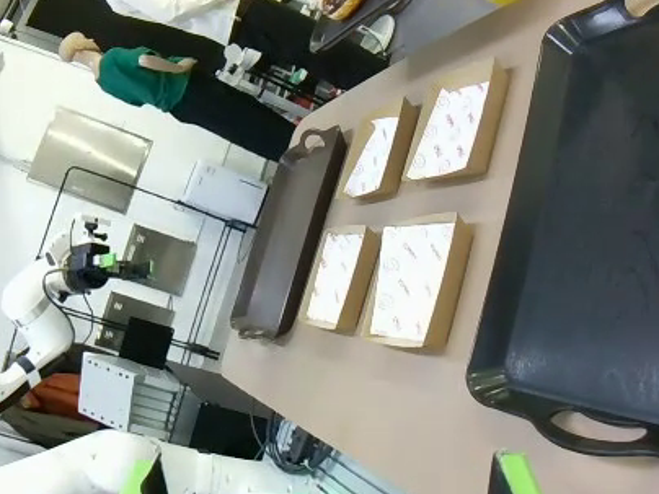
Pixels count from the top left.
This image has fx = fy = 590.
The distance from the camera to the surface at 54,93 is three hundred eighty-five centimetres.
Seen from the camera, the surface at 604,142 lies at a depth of forty-seven centimetres.
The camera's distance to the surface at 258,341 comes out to one hundred seven centimetres.
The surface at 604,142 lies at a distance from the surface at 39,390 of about three hundred ninety-nine centimetres.
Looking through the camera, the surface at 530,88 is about sixty centimetres away.
